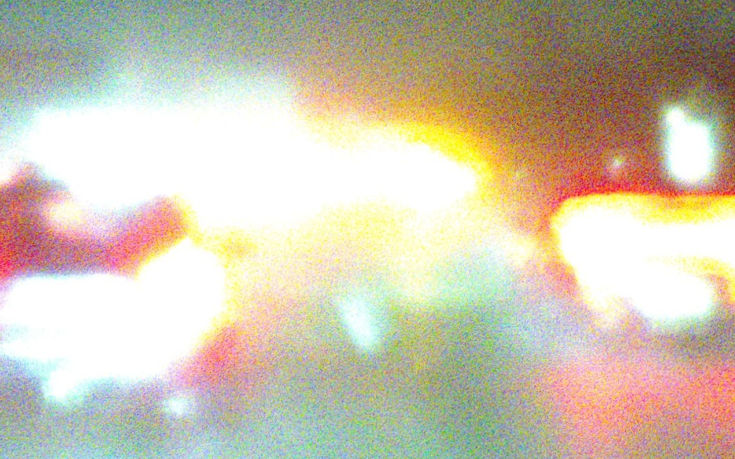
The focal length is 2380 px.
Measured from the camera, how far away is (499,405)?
14097 mm

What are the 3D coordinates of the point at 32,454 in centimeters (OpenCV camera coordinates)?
(-162, 108, 1152)

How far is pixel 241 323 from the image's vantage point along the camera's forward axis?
37.8 feet

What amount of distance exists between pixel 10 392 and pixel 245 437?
1515 millimetres

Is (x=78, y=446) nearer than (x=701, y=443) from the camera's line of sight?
Yes

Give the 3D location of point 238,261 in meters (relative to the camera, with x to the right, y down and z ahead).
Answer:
(-0.62, 0.15, 11.52)

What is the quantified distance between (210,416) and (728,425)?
316cm

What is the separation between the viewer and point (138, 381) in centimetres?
1130

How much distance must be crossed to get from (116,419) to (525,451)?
2.15 meters

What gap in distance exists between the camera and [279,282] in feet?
37.5

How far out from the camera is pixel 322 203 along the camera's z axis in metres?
65.9

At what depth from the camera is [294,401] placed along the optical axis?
46.4 ft

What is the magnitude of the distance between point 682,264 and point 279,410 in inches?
239

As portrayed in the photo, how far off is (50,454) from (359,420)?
240 cm

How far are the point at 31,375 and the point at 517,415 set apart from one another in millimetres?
3469

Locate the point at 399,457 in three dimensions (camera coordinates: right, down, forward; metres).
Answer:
(0.15, 1.10, 11.57)

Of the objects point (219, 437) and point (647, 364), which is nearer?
point (219, 437)

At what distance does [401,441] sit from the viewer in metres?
12.3

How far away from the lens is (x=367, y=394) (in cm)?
1461

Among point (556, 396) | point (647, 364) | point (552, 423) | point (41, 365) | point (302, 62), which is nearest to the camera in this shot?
point (41, 365)

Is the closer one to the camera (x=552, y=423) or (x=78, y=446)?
(x=78, y=446)

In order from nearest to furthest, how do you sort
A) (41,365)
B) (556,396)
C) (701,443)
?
(41,365)
(701,443)
(556,396)

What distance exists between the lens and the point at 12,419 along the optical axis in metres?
11.3
